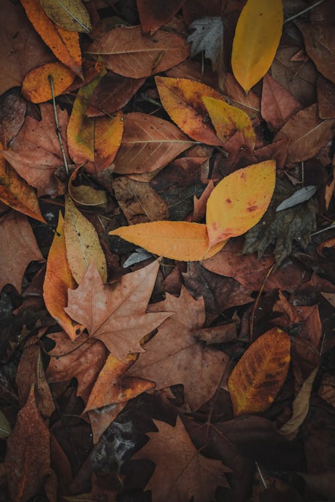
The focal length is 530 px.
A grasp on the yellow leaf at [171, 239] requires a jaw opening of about 3 cm.
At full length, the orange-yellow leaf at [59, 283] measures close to 10 cm.
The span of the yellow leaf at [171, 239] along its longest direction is 9 cm.
